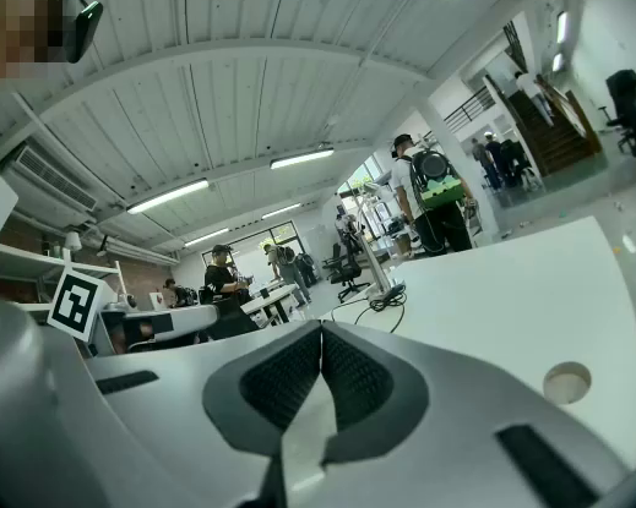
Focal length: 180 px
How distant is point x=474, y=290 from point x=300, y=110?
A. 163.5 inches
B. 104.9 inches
B.
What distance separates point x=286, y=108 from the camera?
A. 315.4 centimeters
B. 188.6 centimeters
B.
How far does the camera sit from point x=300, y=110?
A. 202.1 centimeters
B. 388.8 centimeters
A.
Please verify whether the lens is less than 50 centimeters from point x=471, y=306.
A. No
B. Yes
B.
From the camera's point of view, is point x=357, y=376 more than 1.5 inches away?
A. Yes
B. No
A.
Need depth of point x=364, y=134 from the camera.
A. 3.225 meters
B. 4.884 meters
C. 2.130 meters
A.
